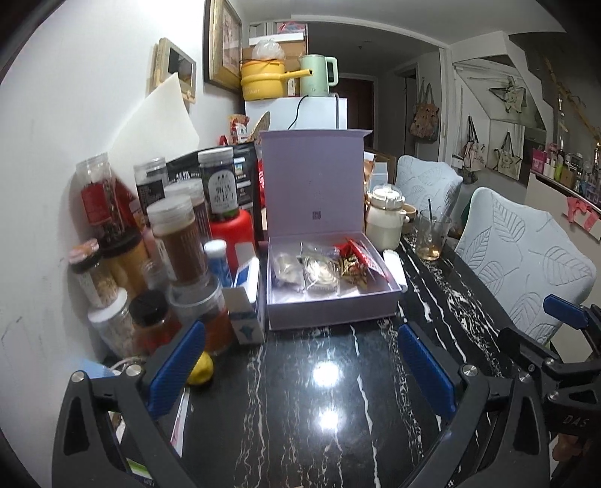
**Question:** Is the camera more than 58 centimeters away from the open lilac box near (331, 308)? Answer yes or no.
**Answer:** no

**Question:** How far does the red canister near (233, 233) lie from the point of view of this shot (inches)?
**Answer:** About 14.5 inches.

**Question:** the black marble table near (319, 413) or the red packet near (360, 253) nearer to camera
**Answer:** the black marble table

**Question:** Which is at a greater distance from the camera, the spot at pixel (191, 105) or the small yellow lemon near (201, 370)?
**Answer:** The spot at pixel (191, 105) is further away.

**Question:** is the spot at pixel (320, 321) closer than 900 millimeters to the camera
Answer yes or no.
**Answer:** yes

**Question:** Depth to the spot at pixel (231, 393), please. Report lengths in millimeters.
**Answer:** The depth is 262 millimeters.

